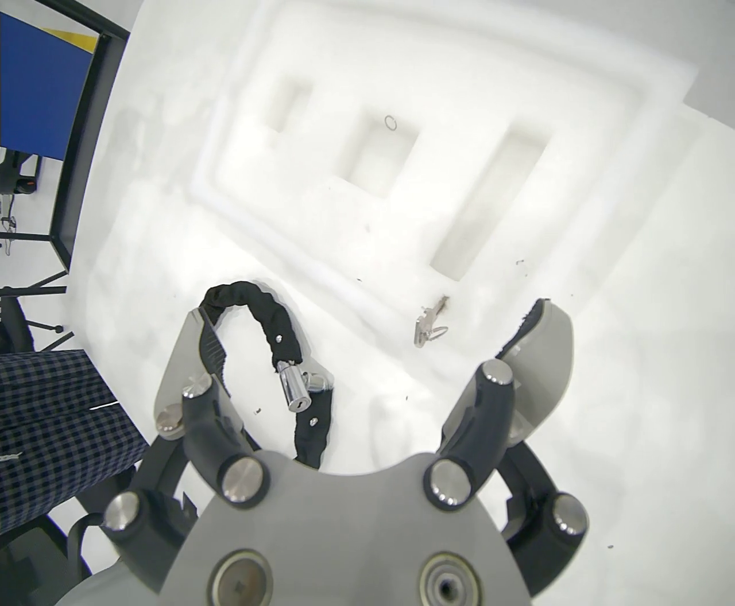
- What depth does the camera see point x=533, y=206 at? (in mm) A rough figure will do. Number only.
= 152
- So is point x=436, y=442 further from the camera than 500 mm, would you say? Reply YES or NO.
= NO
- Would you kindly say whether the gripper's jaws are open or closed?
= The gripper's jaws are open.
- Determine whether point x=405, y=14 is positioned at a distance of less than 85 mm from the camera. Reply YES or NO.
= NO
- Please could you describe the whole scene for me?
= A grey and black gripper reaches over a white surface where a black fabric-covered chain with a silver lock lies near the left jaw and a small bunch of keys lies near the right one. Beyond them is a white foam-like piece with rectangular recesses and a small ring on it. At the left edge, part of a person's checked clothing and some dark furniture can be seen.
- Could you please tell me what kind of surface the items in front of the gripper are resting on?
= A white tabletop.
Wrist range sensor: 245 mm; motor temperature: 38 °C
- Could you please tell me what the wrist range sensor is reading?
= 245 mm
